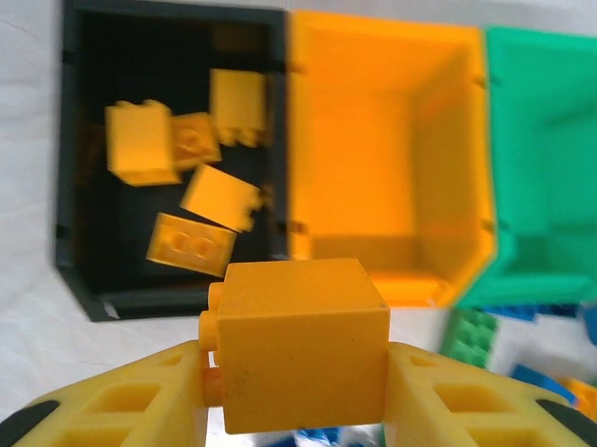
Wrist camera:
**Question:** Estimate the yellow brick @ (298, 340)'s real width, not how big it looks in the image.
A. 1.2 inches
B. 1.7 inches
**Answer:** B

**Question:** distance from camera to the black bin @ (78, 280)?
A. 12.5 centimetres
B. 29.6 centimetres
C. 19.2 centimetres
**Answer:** C

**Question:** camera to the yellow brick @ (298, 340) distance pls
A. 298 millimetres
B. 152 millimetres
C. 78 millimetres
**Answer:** C

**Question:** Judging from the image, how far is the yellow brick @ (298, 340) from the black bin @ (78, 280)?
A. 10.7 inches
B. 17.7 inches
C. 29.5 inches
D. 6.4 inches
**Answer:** D

